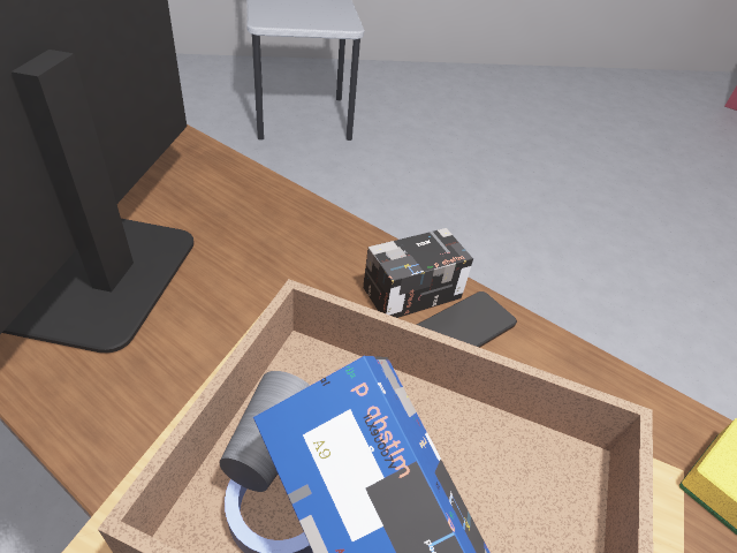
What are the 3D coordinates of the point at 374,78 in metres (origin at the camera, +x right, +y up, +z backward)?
(0.034, 1.047, -2.801)

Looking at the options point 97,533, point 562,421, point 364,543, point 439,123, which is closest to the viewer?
point 364,543

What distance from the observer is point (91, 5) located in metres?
0.554

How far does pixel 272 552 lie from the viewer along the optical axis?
43.7 cm

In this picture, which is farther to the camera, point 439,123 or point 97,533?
point 439,123

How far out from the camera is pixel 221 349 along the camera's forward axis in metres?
0.614

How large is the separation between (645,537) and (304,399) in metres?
0.301

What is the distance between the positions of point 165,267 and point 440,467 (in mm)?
448

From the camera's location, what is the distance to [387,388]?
1.277 feet

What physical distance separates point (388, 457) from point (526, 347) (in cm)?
35.6

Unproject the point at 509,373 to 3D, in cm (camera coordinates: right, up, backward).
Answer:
(14.6, -10.1, -54.6)

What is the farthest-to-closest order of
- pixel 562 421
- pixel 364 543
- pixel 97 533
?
pixel 562 421, pixel 97 533, pixel 364 543

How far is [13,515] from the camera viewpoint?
1.087 meters

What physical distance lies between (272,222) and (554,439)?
482 mm

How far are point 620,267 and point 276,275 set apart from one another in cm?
152.6

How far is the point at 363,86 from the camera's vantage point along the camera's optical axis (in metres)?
2.716

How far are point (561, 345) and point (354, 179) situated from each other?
5.035 ft

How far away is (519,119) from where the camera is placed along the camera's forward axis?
103.19 inches

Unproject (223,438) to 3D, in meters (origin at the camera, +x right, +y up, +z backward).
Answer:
(-0.145, -0.163, -0.532)

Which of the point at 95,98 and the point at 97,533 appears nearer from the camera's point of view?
the point at 97,533

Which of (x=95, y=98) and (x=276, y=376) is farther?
(x=95, y=98)

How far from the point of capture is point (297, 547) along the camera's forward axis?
0.442 m

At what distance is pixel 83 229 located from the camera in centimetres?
58.3
